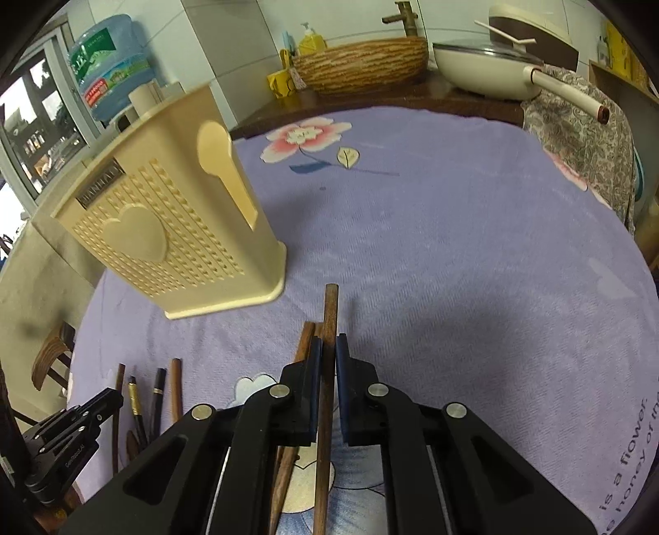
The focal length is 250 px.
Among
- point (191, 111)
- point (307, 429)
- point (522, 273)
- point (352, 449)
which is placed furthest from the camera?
point (522, 273)

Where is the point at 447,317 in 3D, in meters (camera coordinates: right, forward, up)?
(0.074, 0.144, -0.025)

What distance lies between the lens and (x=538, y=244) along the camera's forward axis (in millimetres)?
144

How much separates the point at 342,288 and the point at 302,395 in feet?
0.370

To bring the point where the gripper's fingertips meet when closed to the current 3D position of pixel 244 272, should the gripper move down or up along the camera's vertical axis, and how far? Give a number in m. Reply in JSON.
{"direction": "up", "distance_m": 0.040}

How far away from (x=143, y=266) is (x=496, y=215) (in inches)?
11.16

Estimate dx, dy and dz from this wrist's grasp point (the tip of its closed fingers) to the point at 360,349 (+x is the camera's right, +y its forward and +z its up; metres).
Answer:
(0.018, 0.022, -0.008)

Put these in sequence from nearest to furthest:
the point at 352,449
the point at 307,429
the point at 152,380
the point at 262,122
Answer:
the point at 307,429
the point at 352,449
the point at 152,380
the point at 262,122

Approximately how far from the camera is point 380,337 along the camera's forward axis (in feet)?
0.498

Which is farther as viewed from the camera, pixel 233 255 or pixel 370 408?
pixel 233 255

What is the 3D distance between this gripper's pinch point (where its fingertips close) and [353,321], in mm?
39

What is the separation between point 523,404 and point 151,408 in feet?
0.880

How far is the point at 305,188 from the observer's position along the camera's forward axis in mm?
276

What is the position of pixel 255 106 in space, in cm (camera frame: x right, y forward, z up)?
(-25.9, 71.3, 59.9)

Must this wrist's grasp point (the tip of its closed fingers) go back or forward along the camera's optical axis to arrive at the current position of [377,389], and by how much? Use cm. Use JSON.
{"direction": "back", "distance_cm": 5.5}

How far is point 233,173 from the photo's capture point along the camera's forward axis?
145 mm

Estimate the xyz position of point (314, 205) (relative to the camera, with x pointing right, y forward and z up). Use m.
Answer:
(-0.015, 0.252, 0.073)

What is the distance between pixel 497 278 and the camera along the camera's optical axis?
14.6cm

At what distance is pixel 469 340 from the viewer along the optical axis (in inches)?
5.15

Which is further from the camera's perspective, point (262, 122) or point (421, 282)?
point (262, 122)

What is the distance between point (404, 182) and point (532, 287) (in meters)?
0.160

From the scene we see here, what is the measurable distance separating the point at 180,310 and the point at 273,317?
10.0 cm

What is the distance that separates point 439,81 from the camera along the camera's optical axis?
1.618 feet

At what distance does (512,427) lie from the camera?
0.091m

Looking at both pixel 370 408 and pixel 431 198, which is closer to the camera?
pixel 370 408

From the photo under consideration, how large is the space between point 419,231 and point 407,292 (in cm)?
5.9

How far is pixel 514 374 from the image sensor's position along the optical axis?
108mm
